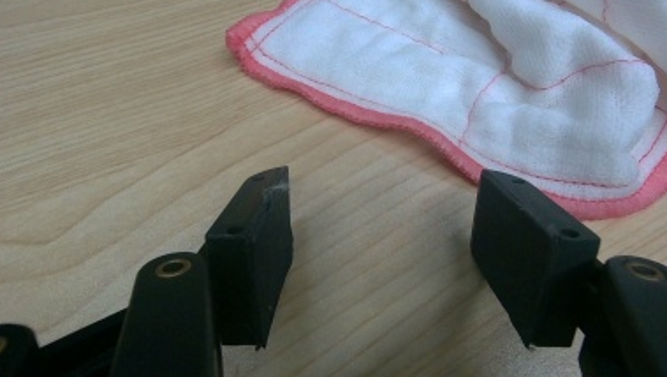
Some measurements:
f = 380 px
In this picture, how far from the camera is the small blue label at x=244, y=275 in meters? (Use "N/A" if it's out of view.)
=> N/A
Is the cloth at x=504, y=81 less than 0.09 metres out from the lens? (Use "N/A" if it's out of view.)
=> No.
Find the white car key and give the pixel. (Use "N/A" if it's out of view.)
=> N/A
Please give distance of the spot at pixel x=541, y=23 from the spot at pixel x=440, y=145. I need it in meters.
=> 0.050 metres.
